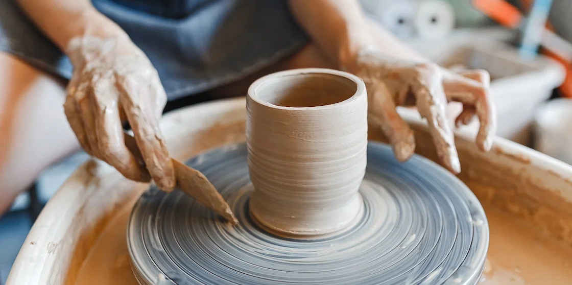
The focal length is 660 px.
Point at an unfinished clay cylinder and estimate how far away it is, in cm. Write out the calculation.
Pixel: (307, 150)
Opposite edges: (304, 234), (309, 69)
Size in pixels = sqrt((309 - 304)^2 + (234 - 69)^2) = 165 px
Real size ≈ 13.8 cm
Depth = focal length * real size / size in pixels = 660 * 13.8 / 165 = 55.2 cm
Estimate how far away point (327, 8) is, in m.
0.77
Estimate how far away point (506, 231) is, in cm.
62.5
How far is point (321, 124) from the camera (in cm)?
51.4
